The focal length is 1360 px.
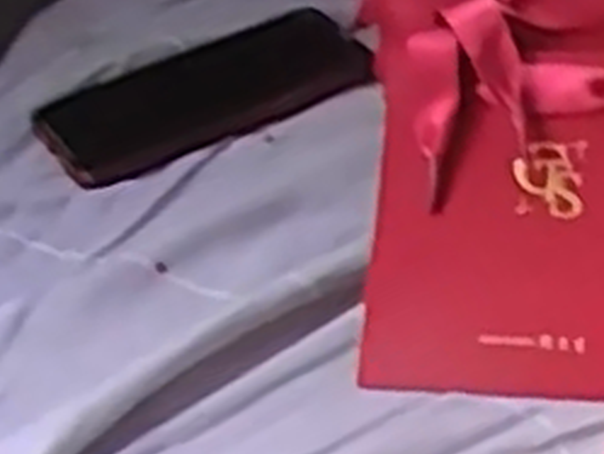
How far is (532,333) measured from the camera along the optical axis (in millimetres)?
521

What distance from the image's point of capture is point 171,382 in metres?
0.536

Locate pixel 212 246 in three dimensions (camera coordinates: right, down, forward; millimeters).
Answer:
(-38, 9, 608)

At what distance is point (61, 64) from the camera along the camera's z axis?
0.754m

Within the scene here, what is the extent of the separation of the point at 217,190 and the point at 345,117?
0.271ft

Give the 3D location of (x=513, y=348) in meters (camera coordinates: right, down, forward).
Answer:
(0.082, 0.047, 0.520)

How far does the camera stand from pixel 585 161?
0.533 metres

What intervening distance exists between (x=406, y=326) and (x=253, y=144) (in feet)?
0.552

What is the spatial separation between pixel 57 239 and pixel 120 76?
0.123 m

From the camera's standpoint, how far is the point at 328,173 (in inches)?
25.23

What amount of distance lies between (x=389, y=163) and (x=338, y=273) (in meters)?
0.050

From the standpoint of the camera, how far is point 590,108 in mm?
533

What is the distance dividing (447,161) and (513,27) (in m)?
0.060

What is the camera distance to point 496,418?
1.647 feet

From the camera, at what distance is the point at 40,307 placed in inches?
23.18

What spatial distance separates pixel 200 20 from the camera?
815 mm

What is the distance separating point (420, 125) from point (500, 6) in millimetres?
59

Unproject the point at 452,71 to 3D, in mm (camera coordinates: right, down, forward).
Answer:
(60, -61, 544)
